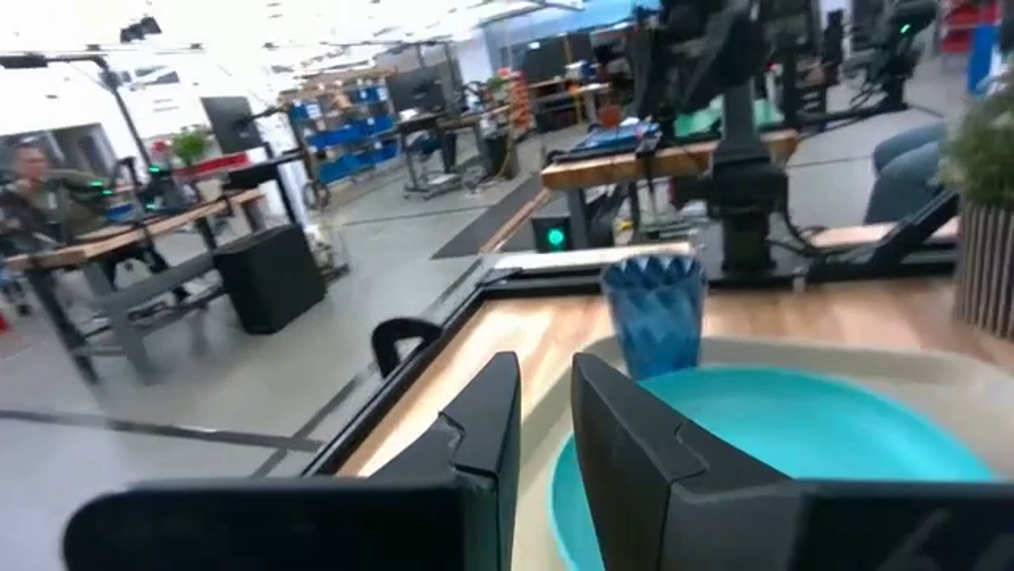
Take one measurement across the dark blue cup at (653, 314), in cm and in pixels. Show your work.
Physical size ~ 7.7 cm
Endpoints: (614, 324), (702, 302)
Size in the image = sqrt((702 - 614)**2 + (324 - 302)**2) = 91 px
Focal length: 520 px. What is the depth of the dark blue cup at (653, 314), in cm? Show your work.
Distance = focal length * physical size / size in the image = 520 * 7.7 / 91 = 44.0 cm
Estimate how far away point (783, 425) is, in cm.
38.2
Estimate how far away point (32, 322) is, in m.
4.123
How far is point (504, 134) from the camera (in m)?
4.896
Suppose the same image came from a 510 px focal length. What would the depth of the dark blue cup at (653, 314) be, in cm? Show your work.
Distance = focal length * physical size / size in the image = 510 * 7.7 / 91 = 43.2 cm
